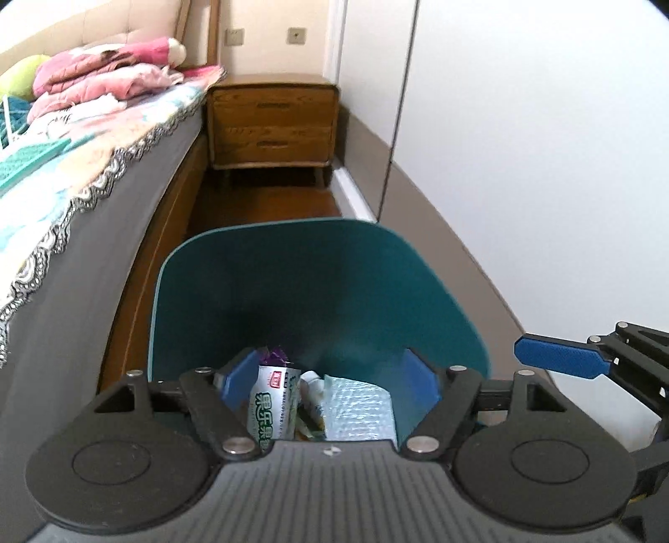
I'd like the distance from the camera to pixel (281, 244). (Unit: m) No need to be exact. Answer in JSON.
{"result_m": 0.30}
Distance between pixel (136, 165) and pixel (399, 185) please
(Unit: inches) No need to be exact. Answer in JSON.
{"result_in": 21}
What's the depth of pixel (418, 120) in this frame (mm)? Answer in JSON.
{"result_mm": 567}
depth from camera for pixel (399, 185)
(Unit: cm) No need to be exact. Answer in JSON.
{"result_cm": 69}
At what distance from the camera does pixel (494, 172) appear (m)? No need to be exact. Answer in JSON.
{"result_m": 0.38}
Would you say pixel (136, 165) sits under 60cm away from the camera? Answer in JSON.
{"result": true}
